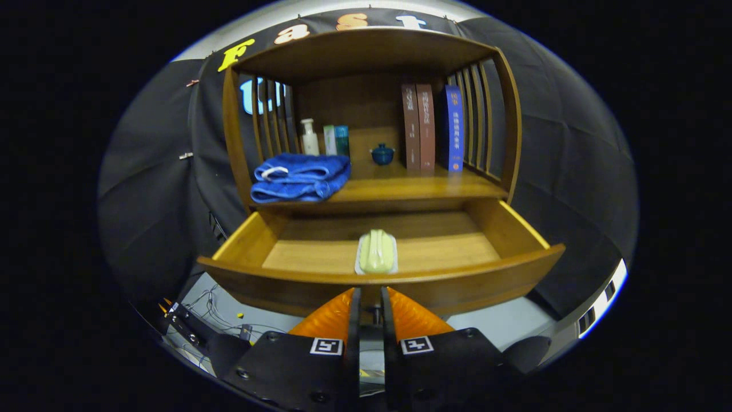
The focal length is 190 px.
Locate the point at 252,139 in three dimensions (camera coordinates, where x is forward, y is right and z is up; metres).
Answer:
(0.847, -0.683, 0.489)

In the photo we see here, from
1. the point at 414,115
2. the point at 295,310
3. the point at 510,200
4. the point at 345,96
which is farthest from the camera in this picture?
the point at 345,96

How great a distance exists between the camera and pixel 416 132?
41.3cm

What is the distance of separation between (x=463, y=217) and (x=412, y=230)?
0.492ft

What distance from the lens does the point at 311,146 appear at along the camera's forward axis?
486 mm

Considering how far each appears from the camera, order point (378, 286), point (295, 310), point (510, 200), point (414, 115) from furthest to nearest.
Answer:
point (414, 115) → point (510, 200) → point (295, 310) → point (378, 286)

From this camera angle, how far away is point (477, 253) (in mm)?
323

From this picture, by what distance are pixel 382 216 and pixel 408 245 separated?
13.5 cm

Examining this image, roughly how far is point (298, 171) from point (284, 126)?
0.865 ft

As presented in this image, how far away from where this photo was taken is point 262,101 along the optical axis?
0.327 meters

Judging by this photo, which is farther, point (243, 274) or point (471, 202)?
point (471, 202)

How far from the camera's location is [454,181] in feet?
1.222

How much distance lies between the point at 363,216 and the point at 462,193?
257 mm

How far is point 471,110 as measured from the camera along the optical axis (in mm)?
370

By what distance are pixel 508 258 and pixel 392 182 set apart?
283mm

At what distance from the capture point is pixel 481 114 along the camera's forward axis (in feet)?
1.098

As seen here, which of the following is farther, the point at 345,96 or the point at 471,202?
the point at 345,96

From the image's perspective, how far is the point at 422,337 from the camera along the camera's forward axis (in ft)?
0.212

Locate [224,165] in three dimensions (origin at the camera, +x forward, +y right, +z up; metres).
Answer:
(0.889, -0.932, 0.351)

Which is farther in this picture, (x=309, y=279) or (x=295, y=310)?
(x=295, y=310)

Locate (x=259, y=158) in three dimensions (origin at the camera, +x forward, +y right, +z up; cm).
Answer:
(36.6, -25.8, 14.7)

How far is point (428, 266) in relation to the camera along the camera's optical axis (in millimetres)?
314

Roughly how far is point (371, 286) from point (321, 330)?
84 mm
